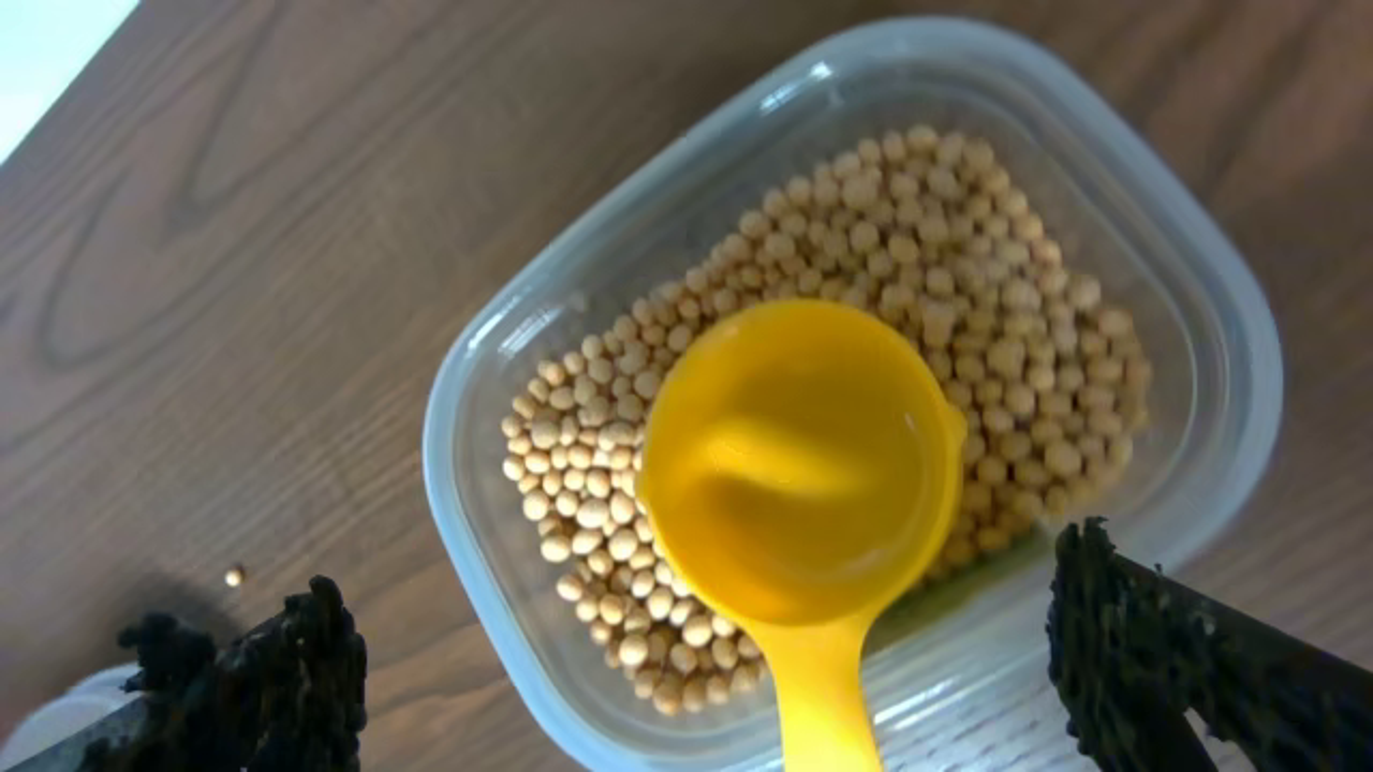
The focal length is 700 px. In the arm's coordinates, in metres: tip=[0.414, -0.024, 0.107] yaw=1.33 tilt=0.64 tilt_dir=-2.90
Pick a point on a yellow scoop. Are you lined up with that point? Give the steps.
Yellow scoop: pixel (799, 479)
Spot straight below the gripper: (753, 589)
Offset right in the image ≈ 0.008 m
Offset up in the image ≈ 0.023 m
Image right, in the arm's axes = (cos(yaw), sin(yaw)) = (cos(1.33), sin(1.33)) = (0.238, 0.971)
Image up, in the arm's axes = (-sin(yaw), cos(yaw)) = (-0.971, 0.238)
Move = offset right · image right + offset up · image up = 0.008 · (0.238, 0.971) + 0.023 · (-0.971, 0.238) = (-0.020, 0.013) m
Target = tip + move = (0.414, -0.024) + (-0.020, 0.013) = (0.394, -0.011) m
Length of the move = √((-0.020)² + 0.013²) = 0.024 m
Lined up (within 0.02 m)? 0.024 ≥ 0.02, so no
